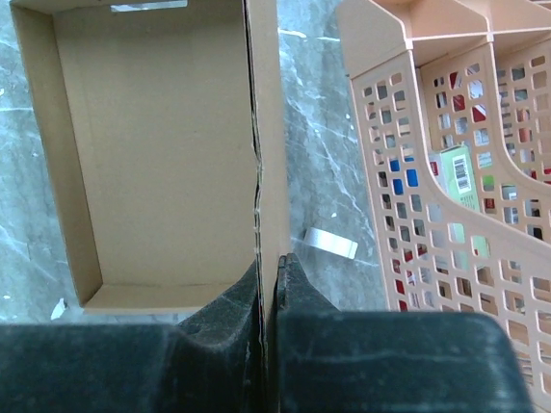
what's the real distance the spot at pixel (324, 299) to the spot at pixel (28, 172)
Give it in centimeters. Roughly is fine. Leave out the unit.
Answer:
27
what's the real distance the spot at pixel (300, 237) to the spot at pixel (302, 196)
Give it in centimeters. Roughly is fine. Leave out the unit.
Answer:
4
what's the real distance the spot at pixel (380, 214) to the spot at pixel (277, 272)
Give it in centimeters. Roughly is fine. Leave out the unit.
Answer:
25
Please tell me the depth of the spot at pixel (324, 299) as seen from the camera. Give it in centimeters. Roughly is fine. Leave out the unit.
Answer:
10
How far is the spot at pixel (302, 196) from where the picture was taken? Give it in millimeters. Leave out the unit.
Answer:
343
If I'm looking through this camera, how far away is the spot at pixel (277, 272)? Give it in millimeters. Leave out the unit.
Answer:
122
